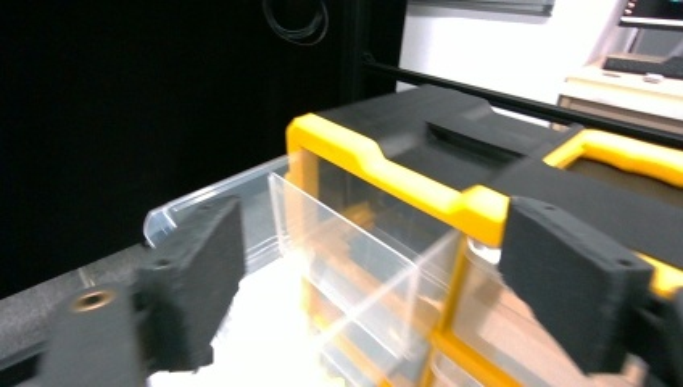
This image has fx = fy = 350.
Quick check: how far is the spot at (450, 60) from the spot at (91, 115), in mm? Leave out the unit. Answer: 1309
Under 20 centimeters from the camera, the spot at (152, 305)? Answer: Yes.
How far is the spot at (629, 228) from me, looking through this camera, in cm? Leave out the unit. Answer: 13.8
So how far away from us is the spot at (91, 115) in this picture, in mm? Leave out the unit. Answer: 1063
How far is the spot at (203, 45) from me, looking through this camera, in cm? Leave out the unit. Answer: 117.9
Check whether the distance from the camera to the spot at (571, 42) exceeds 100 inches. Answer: No.
